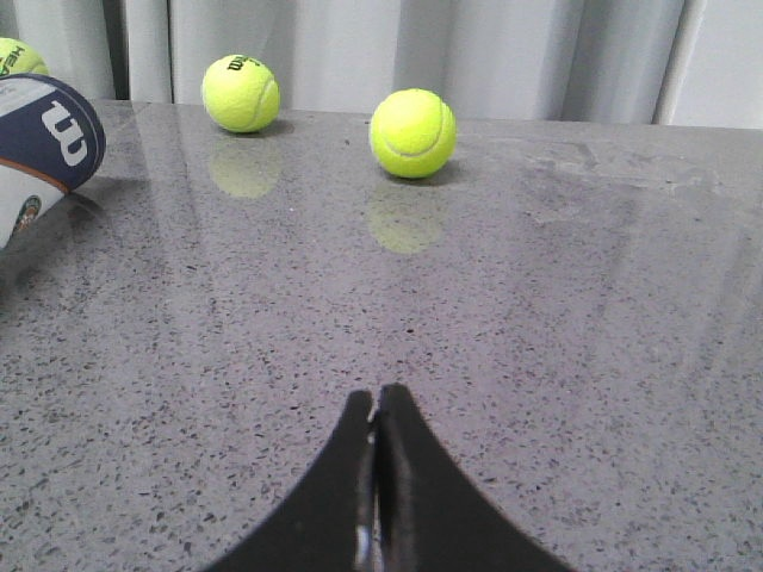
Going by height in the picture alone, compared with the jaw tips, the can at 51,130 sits higher.
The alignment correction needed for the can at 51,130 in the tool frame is 7.4 in left and 1.1 in up.
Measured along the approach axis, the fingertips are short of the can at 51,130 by 9.4 in.
